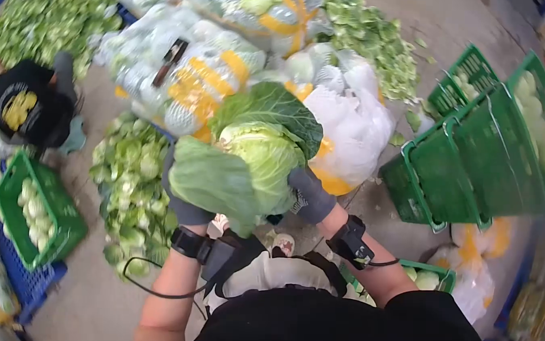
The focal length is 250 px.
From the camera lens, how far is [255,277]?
435mm

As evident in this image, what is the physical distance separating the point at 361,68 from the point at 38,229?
2067 millimetres

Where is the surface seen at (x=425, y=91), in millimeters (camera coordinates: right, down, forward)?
(1288, -597, 1685)

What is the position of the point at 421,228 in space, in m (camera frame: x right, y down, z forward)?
(1.008, 0.407, 1.415)

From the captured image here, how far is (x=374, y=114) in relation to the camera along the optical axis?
38.57 inches

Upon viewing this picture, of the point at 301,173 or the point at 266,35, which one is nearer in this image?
the point at 301,173

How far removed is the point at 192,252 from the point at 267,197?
13.7 cm

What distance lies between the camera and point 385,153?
1.52 meters

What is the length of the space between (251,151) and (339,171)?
0.64 m

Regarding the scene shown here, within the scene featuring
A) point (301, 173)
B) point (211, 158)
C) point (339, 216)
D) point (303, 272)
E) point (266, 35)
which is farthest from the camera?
point (266, 35)

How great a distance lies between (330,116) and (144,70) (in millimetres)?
714

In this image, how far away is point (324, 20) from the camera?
1.12m

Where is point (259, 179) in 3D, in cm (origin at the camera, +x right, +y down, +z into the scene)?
(-1.5, 1.1, 28.5)

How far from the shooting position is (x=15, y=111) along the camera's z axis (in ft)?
2.39

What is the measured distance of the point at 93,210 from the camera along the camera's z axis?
1282mm

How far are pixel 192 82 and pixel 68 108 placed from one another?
3.166 feet

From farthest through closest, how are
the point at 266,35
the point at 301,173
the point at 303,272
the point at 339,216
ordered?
the point at 266,35 → the point at 303,272 → the point at 339,216 → the point at 301,173

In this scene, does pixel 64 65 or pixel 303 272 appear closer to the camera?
pixel 303 272

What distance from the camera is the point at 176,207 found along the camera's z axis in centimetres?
30.8

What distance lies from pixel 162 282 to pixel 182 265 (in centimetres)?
4.9

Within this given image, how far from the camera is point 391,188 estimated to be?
138.8cm

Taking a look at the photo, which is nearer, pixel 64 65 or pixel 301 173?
pixel 301 173

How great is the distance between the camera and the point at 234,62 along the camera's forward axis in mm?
839
